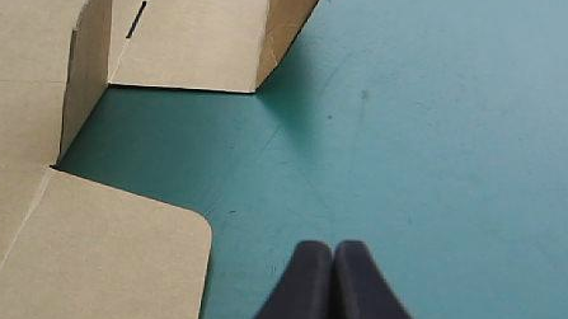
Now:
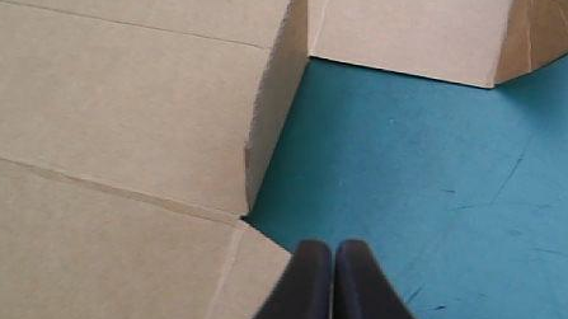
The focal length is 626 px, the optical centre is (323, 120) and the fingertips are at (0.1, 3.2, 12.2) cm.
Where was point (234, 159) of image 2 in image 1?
[41, 138]
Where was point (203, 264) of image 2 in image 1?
[11, 202]
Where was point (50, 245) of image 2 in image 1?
out of view
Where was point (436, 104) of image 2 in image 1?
[213, 104]
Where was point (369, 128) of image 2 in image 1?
[162, 121]
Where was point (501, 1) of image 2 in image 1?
[253, 52]
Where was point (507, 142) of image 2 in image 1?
[269, 119]
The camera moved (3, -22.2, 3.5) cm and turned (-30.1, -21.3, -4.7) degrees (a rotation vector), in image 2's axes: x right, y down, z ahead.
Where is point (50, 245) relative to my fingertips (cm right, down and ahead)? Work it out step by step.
In image 1: out of view, so can't triangulate
Depth by eye: about 34.4 cm
Right of the camera = (x - centre x) * depth / focal length = (50 - 323) * 34.4 / 626 = -15.0 cm
Down from the camera = (y - centre y) * depth / focal length = (245 - 120) * 34.4 / 626 = 6.9 cm
From the fingertips = (right, down, depth) - fingertips = (-15.0, 6.9, 34.4) - (0.1, 3.2, 12.2) = (-15.1, 3.7, 22.2) cm
Between the fingers? no
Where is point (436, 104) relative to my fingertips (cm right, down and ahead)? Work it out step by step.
In image 1: (213, 104)
Lens distortion: small
Corrected for the turn = (213, 104) rotated by (30.1, 21.3, 4.7) degrees = (474, -270)
Shift in y = -270 - 104 = -374 px
Pixels from centre = -270 - 120 = -390 px
Depth = (focal length * move down - pixels from centre * move ahead) / shift = (626 * (-22.2) - (-390) * 3.5) / (-374) = (-13897.2 - (-1365)) / (-374) = -12532.2 / (-374) = 33.5 cm
Right of the camera = (x - centre x) * depth / focal length = (436 - 323) * 33.5 / 626 = 6.0 cm
Down from the camera = (y - centre y) * depth / focal length = (104 - 120) * 33.5 / 626 = -0.9 cm
From the fingertips = (right, down, depth) - fingertips = (6.0, -0.9, 33.5) - (0.1, 3.2, 12.2) = (5.9, -4.1, 21.3) cm
Between the fingers? no
